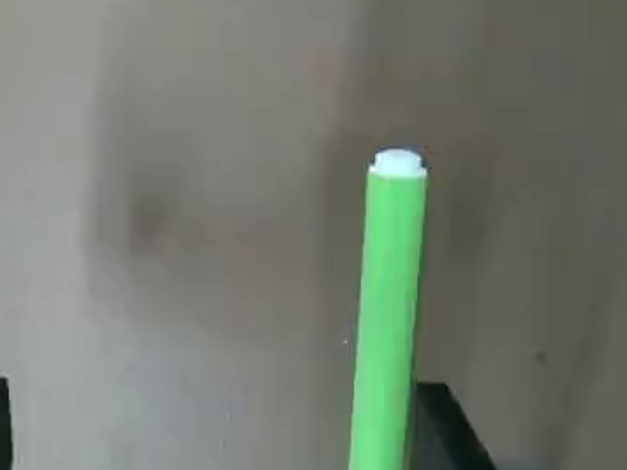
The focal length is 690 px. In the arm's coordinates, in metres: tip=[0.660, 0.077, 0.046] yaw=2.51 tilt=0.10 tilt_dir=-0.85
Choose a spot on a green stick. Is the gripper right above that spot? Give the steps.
Green stick: pixel (395, 182)
Where the gripper would land: (239, 329)
Offset right in the picture ≈ 0.042 m
Offset up in the picture ≈ 0.044 m
Picture right, in the arm's axes = (cos(yaw), sin(yaw)) = (cos(2.51), sin(2.51)) = (-0.807, 0.590)
Picture up, in the arm's axes = (-sin(yaw), cos(yaw)) = (-0.590, -0.807)
Move = offset right × picture right + offset up × picture up = 0.042 × (-0.807, 0.590) + 0.044 × (-0.590, -0.807) = (-0.060, -0.011) m
Target = tip + move = (0.660, 0.077) + (-0.060, -0.011) = (0.600, 0.066) m
Length of the move = √((-0.060)² + (-0.011)²) = 0.061 m
Lined up (within 0.02 m)? 0.061 ≥ 0.02, so no
